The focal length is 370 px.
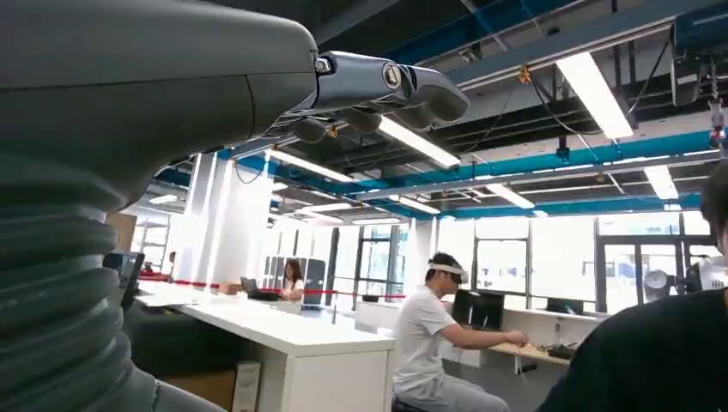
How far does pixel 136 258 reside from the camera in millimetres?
1079
